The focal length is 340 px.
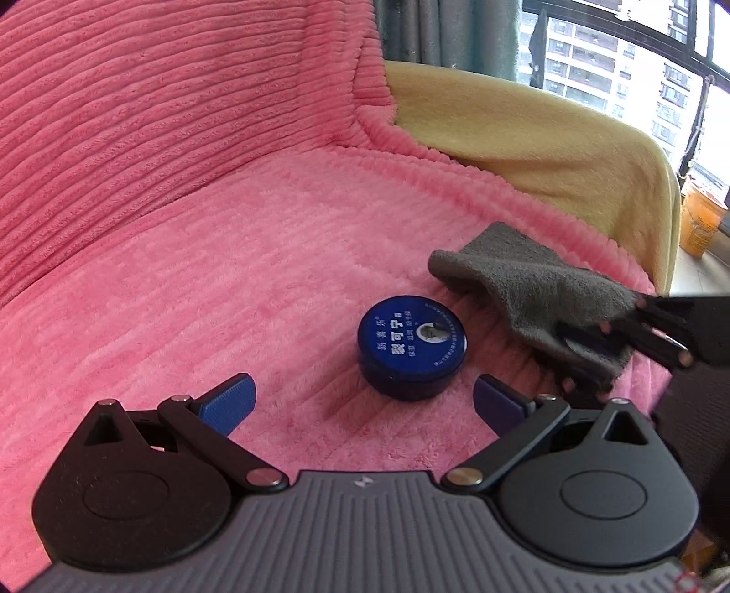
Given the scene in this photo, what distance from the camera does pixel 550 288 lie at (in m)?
0.193

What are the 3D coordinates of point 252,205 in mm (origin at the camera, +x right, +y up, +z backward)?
(-125, 102, -349)

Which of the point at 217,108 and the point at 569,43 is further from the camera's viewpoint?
the point at 569,43

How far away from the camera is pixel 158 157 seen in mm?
294

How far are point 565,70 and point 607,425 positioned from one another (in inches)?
93.96

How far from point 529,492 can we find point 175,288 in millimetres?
275

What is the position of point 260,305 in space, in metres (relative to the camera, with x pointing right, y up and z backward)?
(-0.078, -0.006, -0.242)

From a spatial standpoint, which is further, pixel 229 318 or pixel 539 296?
pixel 229 318

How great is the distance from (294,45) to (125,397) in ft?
1.515

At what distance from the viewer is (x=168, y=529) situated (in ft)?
0.132

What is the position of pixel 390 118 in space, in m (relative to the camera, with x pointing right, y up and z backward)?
(0.037, 0.275, -0.471)

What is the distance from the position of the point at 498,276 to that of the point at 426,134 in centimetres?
35.3

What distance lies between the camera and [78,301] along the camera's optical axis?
0.223 meters

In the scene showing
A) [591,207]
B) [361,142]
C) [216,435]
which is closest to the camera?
[216,435]

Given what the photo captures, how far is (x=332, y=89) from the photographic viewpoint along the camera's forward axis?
428 mm

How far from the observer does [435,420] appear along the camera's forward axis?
0.184 m

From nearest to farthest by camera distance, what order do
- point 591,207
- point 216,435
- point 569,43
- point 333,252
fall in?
point 216,435 → point 333,252 → point 591,207 → point 569,43

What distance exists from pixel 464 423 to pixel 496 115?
0.406 m

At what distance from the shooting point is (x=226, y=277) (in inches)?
10.29

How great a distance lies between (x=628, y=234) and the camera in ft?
1.167

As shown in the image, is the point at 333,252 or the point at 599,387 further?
the point at 333,252

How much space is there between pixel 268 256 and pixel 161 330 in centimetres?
11.2

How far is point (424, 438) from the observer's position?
0.176m
